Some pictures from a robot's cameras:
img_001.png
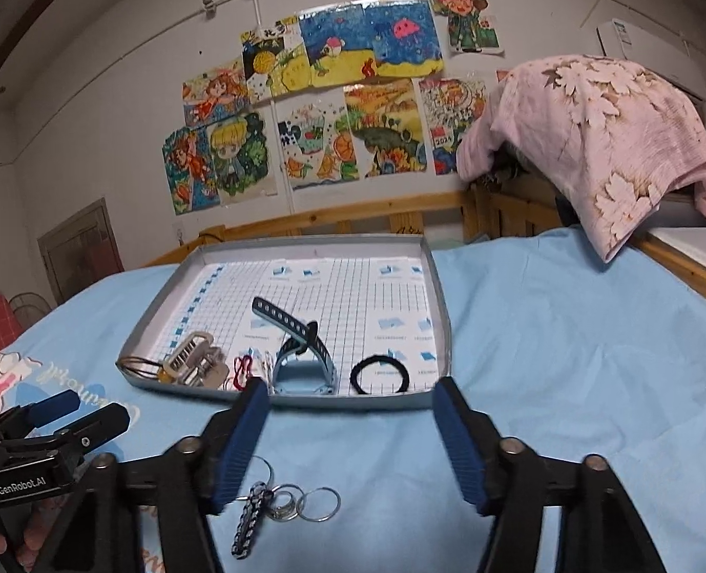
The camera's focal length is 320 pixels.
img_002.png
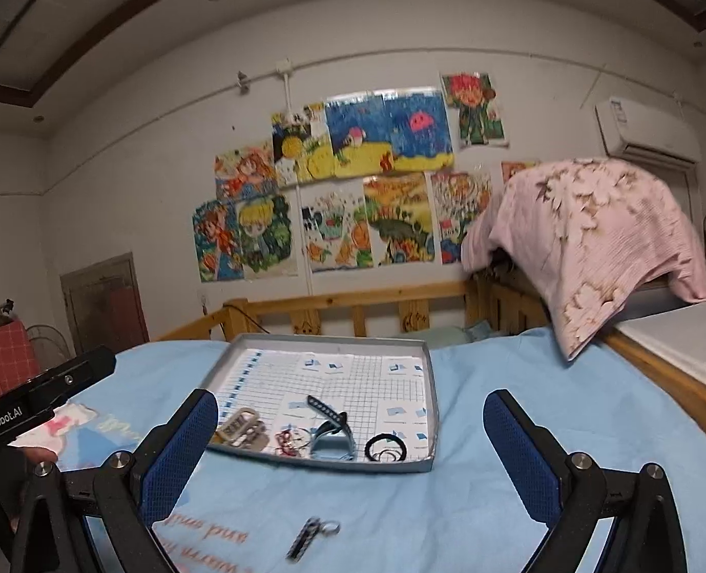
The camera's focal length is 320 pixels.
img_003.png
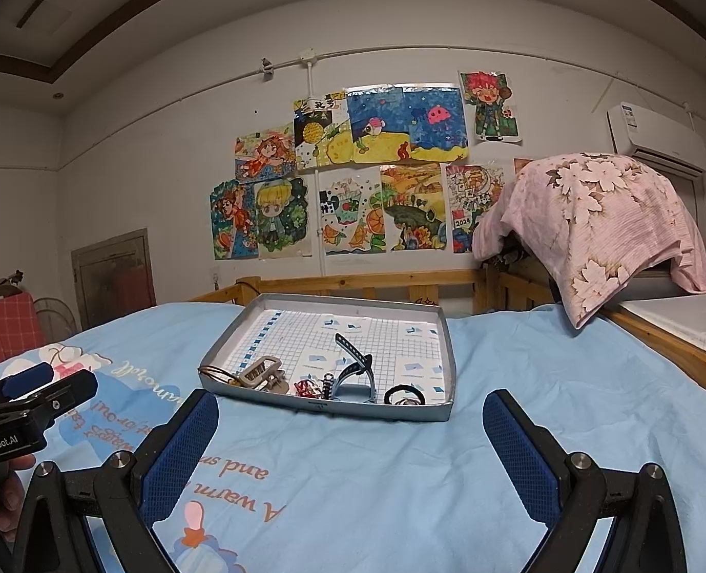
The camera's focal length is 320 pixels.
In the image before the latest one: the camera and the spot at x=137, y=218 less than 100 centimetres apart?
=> nope
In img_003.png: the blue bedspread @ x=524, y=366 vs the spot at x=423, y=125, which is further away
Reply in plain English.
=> My answer is the spot at x=423, y=125.
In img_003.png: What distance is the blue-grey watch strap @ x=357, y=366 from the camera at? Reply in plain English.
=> Around 36.7 centimetres.
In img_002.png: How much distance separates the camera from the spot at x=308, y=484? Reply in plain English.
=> Around 31.4 centimetres.
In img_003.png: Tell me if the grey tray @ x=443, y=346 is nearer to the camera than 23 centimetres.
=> nope
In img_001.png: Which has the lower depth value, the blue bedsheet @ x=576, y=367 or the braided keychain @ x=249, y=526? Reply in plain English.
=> The braided keychain, I think.
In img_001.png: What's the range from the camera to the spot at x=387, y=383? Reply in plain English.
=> Its depth is about 27.5 centimetres.
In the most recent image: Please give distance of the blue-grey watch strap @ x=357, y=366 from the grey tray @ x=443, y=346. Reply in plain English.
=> Straight line: 18.3 centimetres.
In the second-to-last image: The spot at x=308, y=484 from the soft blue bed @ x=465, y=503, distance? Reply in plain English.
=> roughly 18.1 centimetres
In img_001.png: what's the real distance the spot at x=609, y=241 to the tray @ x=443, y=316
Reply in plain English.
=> That's roughly 24.7 centimetres.
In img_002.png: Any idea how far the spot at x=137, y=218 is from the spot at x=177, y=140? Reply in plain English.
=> Best guess: 47.9 centimetres.
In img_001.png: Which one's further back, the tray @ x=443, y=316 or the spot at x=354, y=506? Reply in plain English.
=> The tray @ x=443, y=316 is deeper.
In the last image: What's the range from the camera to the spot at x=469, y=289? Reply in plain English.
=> 126.4 centimetres or so.
